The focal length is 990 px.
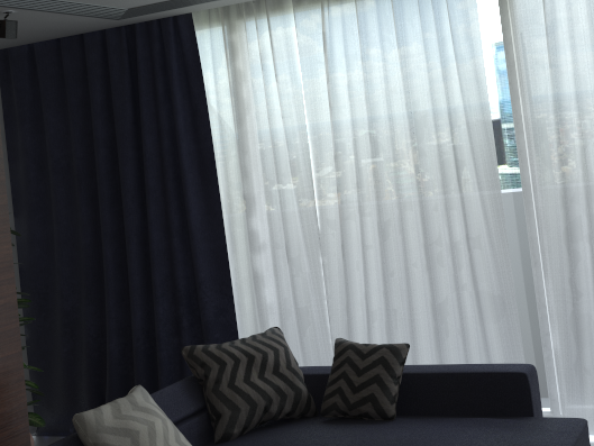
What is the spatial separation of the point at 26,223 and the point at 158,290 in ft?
3.65

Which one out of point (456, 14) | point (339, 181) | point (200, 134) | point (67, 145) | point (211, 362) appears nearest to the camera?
point (211, 362)

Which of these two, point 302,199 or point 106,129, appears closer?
point 302,199

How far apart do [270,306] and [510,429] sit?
194cm

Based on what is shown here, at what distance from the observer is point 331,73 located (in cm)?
562

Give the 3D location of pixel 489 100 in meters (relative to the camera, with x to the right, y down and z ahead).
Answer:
(1.04, -0.66, 5.29)

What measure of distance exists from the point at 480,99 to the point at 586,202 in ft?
2.56

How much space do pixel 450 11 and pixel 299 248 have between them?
1.66 metres

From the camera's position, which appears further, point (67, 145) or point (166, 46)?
point (67, 145)

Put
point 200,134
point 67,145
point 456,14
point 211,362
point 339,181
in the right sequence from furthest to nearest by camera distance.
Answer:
1. point 67,145
2. point 200,134
3. point 339,181
4. point 456,14
5. point 211,362

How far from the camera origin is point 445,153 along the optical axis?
545 centimetres

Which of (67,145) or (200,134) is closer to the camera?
(200,134)

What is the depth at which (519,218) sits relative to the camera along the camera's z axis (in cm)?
541

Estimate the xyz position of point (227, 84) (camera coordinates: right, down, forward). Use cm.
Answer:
(-43, -85, 605)

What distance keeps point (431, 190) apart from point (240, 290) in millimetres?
1367

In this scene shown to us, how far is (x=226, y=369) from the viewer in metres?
4.99

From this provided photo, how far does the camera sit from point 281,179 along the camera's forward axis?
5873mm

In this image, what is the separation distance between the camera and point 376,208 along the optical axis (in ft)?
18.5

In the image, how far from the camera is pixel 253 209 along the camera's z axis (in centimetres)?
600

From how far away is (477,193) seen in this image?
540 cm

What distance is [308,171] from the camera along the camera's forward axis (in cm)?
581

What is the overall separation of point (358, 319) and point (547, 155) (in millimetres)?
1454

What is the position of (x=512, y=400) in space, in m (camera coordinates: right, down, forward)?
(1.01, 0.82, 4.77)
